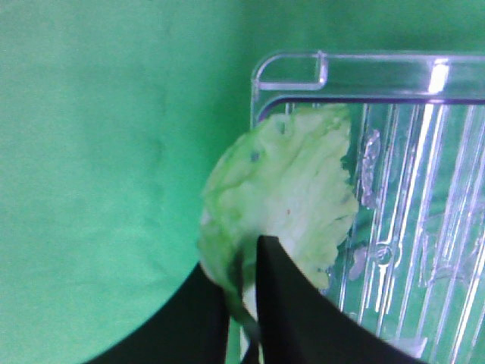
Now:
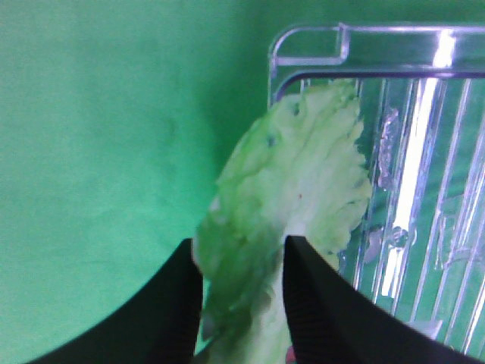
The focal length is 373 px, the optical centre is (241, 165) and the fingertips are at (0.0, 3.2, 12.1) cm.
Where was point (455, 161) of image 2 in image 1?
[435, 181]
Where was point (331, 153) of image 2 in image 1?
[320, 171]
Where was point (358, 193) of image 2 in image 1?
[345, 209]
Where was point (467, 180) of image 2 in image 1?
[447, 199]
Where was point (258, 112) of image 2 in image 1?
[243, 133]
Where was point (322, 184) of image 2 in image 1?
[311, 201]
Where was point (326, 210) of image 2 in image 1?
[316, 226]
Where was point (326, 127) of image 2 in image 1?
[316, 146]
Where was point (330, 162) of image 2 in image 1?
[318, 179]
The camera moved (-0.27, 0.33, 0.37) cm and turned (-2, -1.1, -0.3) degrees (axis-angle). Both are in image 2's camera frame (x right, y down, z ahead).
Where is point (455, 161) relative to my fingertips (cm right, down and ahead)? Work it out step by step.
Same point in image 1: (435, 181)
Lens distortion: small
Corrected for the turn = (435, 181) rotated by (2, 1.1, 0.3) degrees = (444, 169)
Shift in x = 444 - 455 = -11 px
Pixels from centre = 444 - 241 = 203 px
Depth = (focal length × move right - pixels from centre × move ahead) / shift = (373 × (-0.27) - 203 × 0.37) / (-11) = (-100.71 - 75.11) / (-11) = -175.82 / (-11) = 16.0 cm
Right of the camera = (x - centre x) × depth / focal length = (455 - 241) × 16.0 / 373 = 9.2 cm
Down from the camera = (y - centre y) × depth / focal length = (161 - 165) × 16.0 / 373 = -0.2 cm
From the fingertips = (right, down, depth) - fingertips = (9.2, -0.2, 16.0) - (0.0, 3.2, 12.1) = (9.2, -3.4, 3.9) cm
Between the fingers? no
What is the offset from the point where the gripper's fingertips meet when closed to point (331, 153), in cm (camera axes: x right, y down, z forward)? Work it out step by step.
Same point in image 1: (320, 171)
Lens distortion: small
Corrected for the turn = (320, 171) rotated by (2, 1.1, 0.3) degrees = (328, 158)
Shift in y = 158 - 153 = 5 px, too small to triangulate
Depth by eye ≈ 13.6 cm
Right of the camera = (x - centre x) × depth / focal length = (331 - 241) × 13.6 / 373 = 3.3 cm
Down from the camera = (y - centre y) × depth / focal length = (153 - 165) × 13.6 / 373 = -0.4 cm
From the fingertips = (right, down, depth) - fingertips = (3.3, -0.4, 13.6) - (0.0, 3.2, 12.1) = (3.3, -3.6, 1.5) cm
Between the fingers? no
